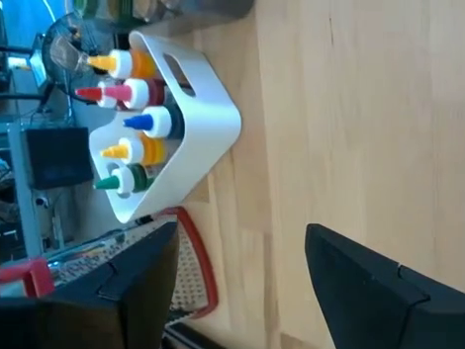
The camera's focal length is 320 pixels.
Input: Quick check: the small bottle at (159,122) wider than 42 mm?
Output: No
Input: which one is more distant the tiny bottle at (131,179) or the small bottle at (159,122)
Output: The tiny bottle
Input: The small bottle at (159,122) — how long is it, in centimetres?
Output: 5.2 cm
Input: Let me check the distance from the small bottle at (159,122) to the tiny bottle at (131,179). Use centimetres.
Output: 9.3 cm
